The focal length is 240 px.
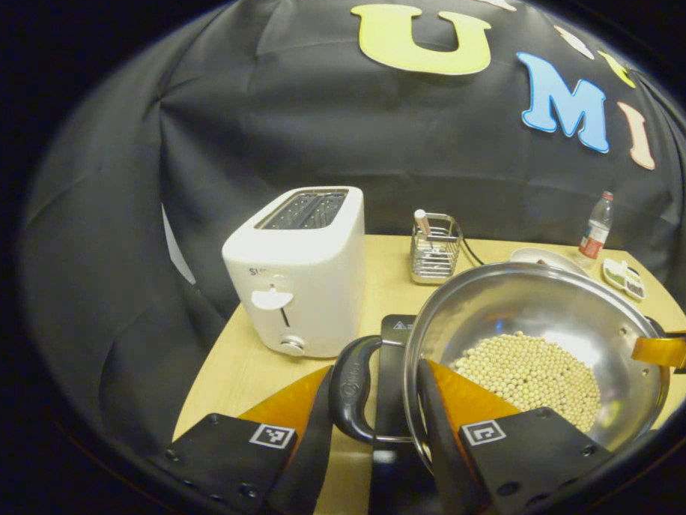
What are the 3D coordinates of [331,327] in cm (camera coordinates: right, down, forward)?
(-1.4, 8.4, 24.3)

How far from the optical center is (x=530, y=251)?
0.417m

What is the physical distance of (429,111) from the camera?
38.8cm

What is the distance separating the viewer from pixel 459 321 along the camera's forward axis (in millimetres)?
195

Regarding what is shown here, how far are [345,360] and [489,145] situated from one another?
1.829ft

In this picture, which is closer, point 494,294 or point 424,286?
point 494,294

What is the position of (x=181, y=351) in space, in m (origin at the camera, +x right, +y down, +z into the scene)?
(-0.421, 0.260, 0.461)

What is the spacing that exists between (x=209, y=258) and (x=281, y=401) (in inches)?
24.64

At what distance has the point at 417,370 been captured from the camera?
121 mm

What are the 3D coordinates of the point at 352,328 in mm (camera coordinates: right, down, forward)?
(10, 94, 268)

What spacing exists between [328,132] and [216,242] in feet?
1.376

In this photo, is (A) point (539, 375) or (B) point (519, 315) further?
(B) point (519, 315)

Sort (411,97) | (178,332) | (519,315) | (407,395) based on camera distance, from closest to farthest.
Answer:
(407,395) → (519,315) → (411,97) → (178,332)

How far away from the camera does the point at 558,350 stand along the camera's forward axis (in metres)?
0.160

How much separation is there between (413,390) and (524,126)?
0.636 meters

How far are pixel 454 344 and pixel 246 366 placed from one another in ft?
0.833

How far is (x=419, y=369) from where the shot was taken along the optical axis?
12.1cm

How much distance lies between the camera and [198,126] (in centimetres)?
40.7

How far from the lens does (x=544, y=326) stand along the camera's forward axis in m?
0.188

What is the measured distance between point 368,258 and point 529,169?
0.471m

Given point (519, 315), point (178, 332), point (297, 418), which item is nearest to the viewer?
point (297, 418)

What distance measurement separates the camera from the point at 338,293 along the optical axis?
0.734ft

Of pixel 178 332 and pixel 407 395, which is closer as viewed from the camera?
pixel 407 395
